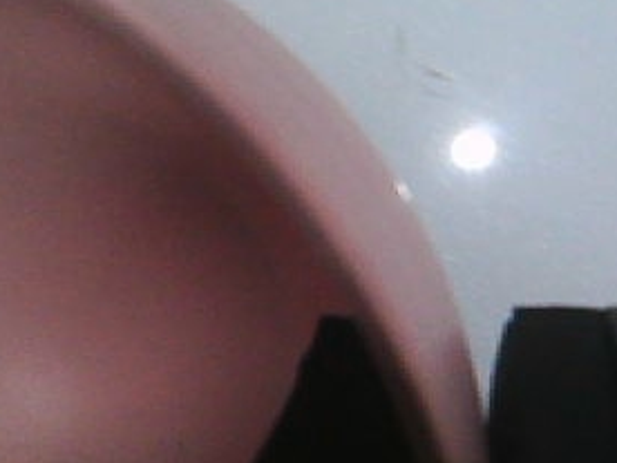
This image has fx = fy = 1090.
the depth at the surface at 119,137, in centimeters? -> 14.4 cm
Where along the depth axis is the surface at 374,34, counting from the camera, in centimeters? -> 40.2 cm
which is nearer, the surface at 41,81 or the surface at 526,376 -> the surface at 526,376
